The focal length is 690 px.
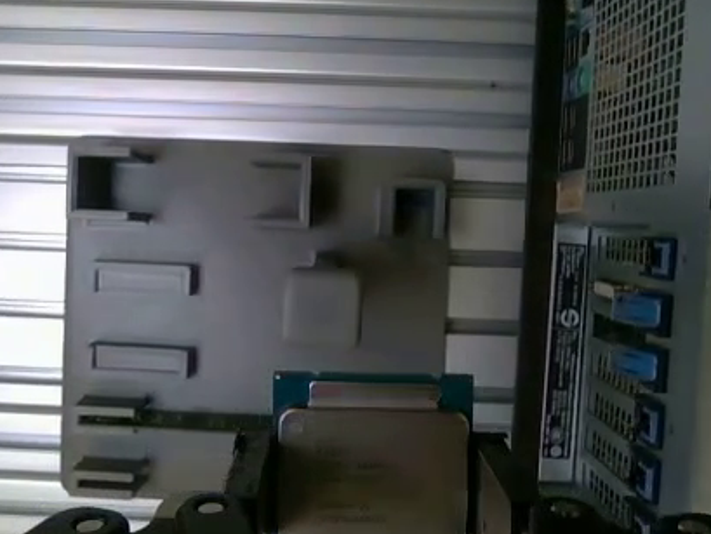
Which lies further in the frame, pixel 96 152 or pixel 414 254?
pixel 414 254

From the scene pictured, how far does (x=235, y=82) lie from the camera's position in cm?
38.8

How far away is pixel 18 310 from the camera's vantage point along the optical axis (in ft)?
1.287

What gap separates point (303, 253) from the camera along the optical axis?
0.389 meters

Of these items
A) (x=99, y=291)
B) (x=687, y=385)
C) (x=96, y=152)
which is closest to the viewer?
(x=687, y=385)

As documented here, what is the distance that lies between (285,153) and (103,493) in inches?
8.33

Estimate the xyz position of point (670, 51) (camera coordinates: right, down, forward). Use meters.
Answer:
(0.117, -0.080, 0.259)

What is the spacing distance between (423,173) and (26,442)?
0.921 ft

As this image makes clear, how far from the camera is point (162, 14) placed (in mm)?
384

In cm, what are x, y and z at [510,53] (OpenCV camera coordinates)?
(8.8, -12.2, 39.2)

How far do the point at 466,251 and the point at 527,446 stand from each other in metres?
0.114

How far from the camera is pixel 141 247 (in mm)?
385

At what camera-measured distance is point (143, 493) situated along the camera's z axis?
395 mm

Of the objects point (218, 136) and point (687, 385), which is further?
point (218, 136)

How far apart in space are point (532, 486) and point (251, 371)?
274 millimetres

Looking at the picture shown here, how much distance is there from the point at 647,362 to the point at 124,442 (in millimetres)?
282

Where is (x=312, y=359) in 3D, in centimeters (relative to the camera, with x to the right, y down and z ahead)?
(-2.5, 5.2, 38.8)

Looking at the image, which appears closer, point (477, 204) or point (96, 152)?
point (96, 152)

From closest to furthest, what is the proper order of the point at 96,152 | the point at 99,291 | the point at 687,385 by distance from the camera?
the point at 687,385, the point at 96,152, the point at 99,291

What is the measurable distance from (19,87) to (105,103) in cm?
5.1

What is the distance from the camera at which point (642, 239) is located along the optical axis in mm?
272

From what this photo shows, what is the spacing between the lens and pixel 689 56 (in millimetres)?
243

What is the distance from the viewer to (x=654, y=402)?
0.848 ft
